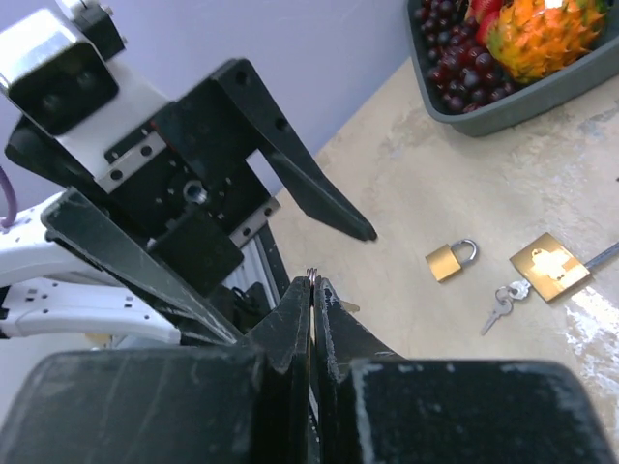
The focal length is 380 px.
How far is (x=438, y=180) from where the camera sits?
505 millimetres

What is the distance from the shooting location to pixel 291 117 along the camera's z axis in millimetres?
688

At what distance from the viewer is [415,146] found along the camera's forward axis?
558 mm

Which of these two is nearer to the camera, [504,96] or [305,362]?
[305,362]

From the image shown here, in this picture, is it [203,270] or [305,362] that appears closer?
[305,362]

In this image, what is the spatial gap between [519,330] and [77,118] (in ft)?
1.291

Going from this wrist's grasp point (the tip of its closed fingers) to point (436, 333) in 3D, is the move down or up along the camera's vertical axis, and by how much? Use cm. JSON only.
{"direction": "down", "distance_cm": 8.9}

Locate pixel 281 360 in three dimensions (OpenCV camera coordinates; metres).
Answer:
(-0.007, 0.023, 0.070)

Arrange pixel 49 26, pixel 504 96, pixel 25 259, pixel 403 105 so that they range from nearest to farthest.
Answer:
pixel 49 26, pixel 25 259, pixel 504 96, pixel 403 105

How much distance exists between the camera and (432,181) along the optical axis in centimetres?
51.2

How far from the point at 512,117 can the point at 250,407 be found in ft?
1.616

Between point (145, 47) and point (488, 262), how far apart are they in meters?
0.559

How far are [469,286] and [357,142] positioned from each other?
33.3 cm

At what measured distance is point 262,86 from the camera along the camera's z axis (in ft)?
0.678

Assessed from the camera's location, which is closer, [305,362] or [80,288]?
[305,362]

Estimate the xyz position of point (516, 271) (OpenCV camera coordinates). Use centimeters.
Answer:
(20.7, 3.4, 39.1)

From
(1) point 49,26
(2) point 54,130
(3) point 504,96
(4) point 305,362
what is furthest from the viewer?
(3) point 504,96

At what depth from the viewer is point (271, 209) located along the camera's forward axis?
0.842 ft

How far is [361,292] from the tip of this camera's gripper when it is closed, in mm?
373

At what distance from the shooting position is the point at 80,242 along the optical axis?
0.179m

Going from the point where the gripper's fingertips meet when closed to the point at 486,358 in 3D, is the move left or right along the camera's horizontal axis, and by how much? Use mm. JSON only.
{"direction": "right", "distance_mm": 16}

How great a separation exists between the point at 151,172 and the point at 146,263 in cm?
5.7

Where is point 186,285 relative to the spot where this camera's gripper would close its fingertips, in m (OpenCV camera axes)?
(-0.063, 0.006, 0.037)

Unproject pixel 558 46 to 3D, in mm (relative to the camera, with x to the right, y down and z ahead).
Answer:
(250, -198, 388)

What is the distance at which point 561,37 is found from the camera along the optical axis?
0.384 metres

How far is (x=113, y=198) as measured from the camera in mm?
207

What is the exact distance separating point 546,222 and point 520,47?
188 millimetres
